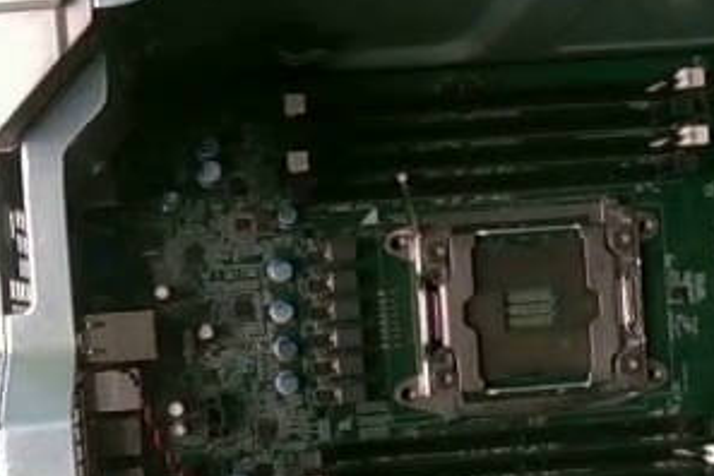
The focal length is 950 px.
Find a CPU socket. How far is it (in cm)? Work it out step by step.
Location: (532, 328)
Edges: (416, 318), (641, 301)
Size in pixels = sqrt((641 - 416)^2 + (318 - 301)^2) = 226 px
Physical size: about 8.4 cm
Depth = focal length * physical size / size in pixels = 950 * 8.4 / 226 = 35.3 cm
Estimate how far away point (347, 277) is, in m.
0.344
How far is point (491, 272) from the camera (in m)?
0.349
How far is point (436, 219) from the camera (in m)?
0.349
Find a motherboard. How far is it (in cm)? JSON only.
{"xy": [489, 376], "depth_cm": 34.9}
